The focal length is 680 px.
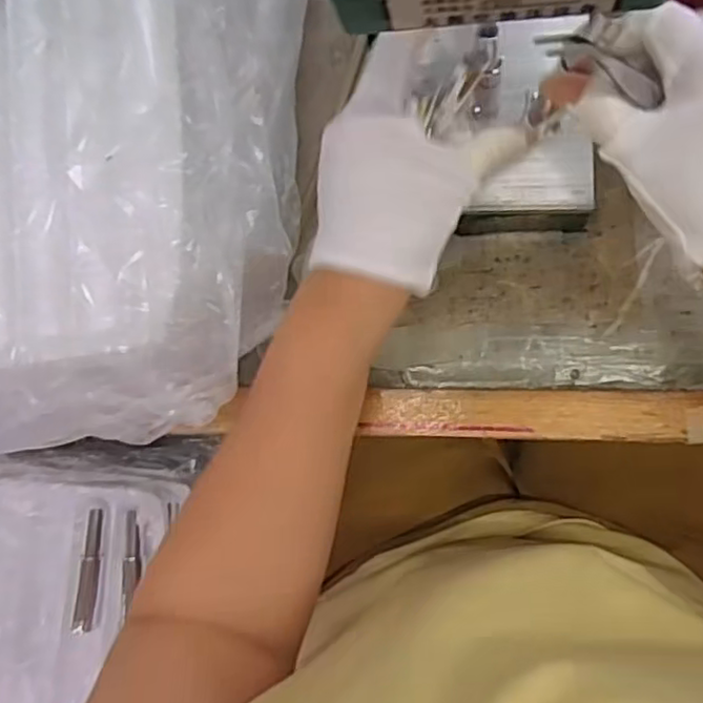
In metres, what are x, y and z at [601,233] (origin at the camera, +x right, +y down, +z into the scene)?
(0.156, -0.074, 0.403)

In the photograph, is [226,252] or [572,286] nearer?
[226,252]

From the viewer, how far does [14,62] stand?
0.358m

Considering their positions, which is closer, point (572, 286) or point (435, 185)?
point (435, 185)

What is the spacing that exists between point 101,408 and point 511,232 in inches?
9.92

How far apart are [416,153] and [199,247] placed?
0.353 feet

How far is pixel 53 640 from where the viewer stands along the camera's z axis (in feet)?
1.603

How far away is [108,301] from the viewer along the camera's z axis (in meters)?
0.337

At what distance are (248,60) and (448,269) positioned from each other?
0.167 meters

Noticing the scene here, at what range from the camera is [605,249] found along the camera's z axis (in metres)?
0.401

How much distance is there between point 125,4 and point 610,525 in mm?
432

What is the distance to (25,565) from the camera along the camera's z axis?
0.490 meters

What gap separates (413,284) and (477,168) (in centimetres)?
6.7

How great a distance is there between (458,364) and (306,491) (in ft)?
0.425

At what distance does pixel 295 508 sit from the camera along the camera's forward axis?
0.337 meters

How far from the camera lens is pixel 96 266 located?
0.338 m

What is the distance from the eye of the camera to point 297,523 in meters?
0.339

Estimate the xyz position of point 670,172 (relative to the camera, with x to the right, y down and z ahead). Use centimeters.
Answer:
(13.4, -7.6, 26.9)

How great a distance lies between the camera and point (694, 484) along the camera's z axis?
462 millimetres

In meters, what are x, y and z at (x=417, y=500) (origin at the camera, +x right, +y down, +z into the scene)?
(0.052, 0.107, 0.507)
